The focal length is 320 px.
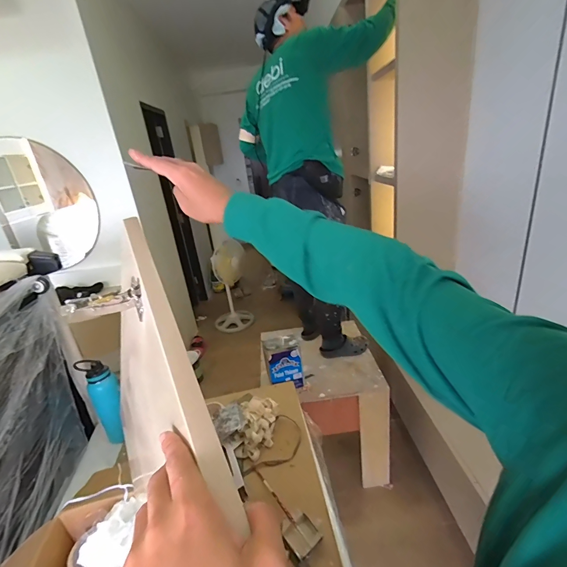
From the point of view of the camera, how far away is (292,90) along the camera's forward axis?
126.3 cm

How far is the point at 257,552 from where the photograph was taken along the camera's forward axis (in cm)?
18.1

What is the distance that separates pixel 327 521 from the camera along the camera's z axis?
0.79 m

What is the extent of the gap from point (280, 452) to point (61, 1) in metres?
2.48

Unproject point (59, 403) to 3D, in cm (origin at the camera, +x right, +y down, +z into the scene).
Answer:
(-65.0, 34.8, 93.9)

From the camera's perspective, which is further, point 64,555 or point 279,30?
point 279,30

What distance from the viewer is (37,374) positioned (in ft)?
2.83

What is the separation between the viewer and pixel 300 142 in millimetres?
1278

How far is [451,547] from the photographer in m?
1.39

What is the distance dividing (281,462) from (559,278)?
82.0 centimetres

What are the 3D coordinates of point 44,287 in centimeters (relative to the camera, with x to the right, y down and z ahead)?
(-66.9, 1.2, 90.4)

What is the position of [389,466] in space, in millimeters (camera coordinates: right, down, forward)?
(534, 923, 1630)

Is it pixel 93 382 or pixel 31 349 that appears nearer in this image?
pixel 31 349

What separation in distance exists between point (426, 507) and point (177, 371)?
70.72 inches

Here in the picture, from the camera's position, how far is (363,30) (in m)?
1.17

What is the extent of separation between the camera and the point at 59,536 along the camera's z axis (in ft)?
2.10

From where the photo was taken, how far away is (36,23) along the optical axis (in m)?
1.81

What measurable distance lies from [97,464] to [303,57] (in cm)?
162.1

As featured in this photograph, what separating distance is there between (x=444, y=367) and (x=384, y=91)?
1430 millimetres

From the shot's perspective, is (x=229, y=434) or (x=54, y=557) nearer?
(x=54, y=557)

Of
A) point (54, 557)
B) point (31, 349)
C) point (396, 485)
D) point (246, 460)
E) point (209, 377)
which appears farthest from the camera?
point (209, 377)

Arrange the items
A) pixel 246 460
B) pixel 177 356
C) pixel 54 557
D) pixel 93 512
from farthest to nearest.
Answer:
1. pixel 246 460
2. pixel 93 512
3. pixel 54 557
4. pixel 177 356

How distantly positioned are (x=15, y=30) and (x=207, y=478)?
2.66 meters
